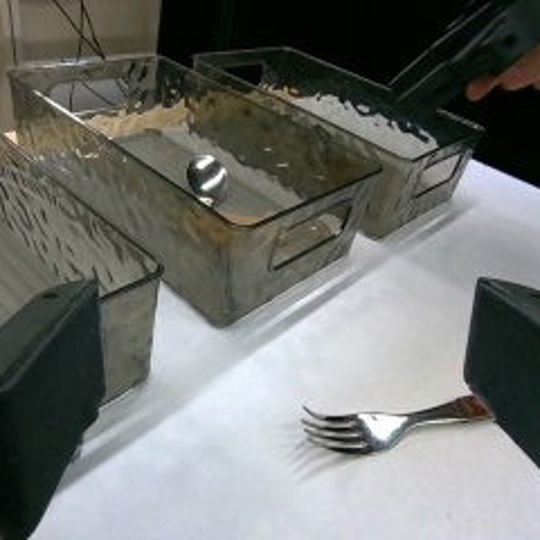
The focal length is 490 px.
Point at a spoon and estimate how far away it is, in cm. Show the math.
Position in the image: (208, 176)
Endpoints: (187, 181), (226, 181)
Span in pixels = 226 − 187 = 39 px
Real span ≈ 3.2 cm
Depth = focal length × real span ÷ span in pixels = 490 × 3.2 ÷ 39 = 40.2 cm
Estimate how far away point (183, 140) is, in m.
0.497
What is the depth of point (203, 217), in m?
0.268
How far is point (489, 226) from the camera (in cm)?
47.2
